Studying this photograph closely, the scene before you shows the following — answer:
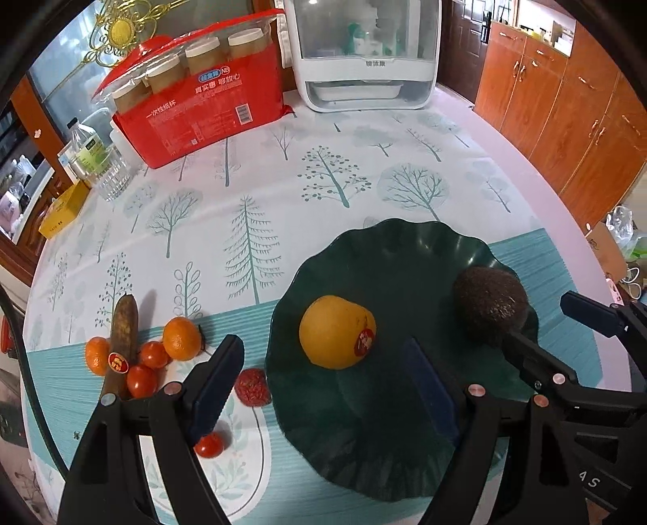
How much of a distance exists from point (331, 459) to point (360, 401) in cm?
5.2

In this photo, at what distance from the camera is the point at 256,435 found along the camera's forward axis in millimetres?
173

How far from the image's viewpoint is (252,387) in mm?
169

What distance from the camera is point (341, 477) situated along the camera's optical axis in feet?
0.435

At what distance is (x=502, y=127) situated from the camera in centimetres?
128.3

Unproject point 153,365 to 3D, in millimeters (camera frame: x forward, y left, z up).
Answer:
(188, 163, -89)

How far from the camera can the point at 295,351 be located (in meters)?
0.186

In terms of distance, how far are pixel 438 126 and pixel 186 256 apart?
45.0 cm

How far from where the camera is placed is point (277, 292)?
0.233 m

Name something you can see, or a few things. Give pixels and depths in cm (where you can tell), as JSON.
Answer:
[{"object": "white appliance", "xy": [366, 56]}, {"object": "red sticker", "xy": [364, 342], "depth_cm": 16.2}, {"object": "rough brown avocado", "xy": [490, 307], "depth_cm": 15.7}, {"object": "dark green scalloped plate", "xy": [404, 451], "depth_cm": 14.8}, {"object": "browned banana", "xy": [121, 343], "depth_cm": 18.6}, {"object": "red lychee", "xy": [252, 386], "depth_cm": 17.0}]

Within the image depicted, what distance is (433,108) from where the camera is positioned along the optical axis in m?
0.390

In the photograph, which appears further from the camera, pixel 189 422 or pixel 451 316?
pixel 451 316

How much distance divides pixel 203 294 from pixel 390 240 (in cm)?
19.5

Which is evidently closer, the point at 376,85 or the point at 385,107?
the point at 376,85

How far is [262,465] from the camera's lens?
6.30 inches

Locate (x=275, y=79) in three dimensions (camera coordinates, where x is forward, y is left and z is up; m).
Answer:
(0.322, 0.079, 0.331)

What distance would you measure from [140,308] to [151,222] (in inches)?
5.43

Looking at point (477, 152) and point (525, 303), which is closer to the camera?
point (525, 303)
